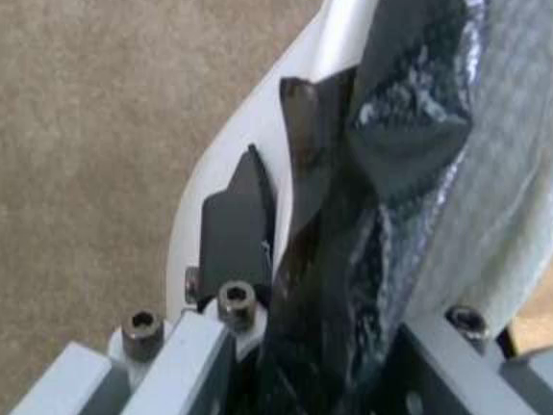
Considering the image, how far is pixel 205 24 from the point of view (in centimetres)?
57.4

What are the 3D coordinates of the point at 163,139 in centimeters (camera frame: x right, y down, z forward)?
(-12.2, -5.6, 49.8)

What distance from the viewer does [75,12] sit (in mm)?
475

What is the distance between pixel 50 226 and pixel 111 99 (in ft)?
0.404

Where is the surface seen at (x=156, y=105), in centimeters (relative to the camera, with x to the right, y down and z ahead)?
(-13.3, -8.5, 50.3)

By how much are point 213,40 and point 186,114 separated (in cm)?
9.5

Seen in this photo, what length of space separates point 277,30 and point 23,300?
1.386 feet

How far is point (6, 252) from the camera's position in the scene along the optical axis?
1.241 ft

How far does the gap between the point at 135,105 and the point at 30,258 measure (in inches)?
6.48

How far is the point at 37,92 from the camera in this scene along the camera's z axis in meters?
0.429

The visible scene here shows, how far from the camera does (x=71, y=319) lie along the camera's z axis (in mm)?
396

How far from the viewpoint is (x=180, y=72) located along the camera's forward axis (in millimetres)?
533

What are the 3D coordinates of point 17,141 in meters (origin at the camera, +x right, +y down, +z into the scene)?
(-0.238, -0.046, 0.406)

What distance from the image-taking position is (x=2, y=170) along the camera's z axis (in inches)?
15.46

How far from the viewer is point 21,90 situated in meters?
0.420

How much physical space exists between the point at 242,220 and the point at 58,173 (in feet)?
1.187

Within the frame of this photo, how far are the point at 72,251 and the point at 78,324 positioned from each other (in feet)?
0.164

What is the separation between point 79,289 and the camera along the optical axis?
406mm
